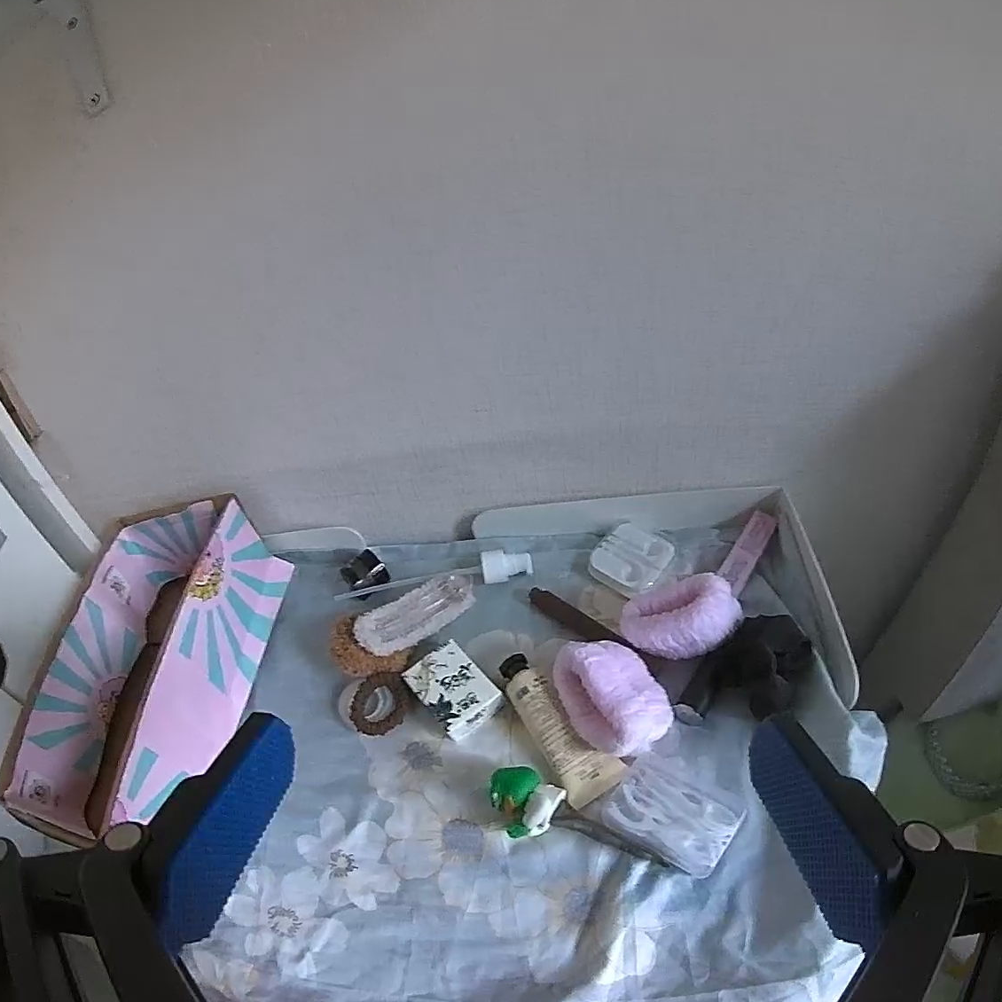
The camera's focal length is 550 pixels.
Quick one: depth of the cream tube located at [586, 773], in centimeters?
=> I'd say 31.1 centimeters.
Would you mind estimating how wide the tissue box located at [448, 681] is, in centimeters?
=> The tissue box located at [448, 681]: about 4.4 centimeters.
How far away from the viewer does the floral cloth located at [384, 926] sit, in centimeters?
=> That's 26.1 centimeters.
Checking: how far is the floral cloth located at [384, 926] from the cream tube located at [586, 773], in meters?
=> About 0.157 meters apart.
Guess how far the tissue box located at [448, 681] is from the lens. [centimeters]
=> About 35.8 centimeters from the camera.
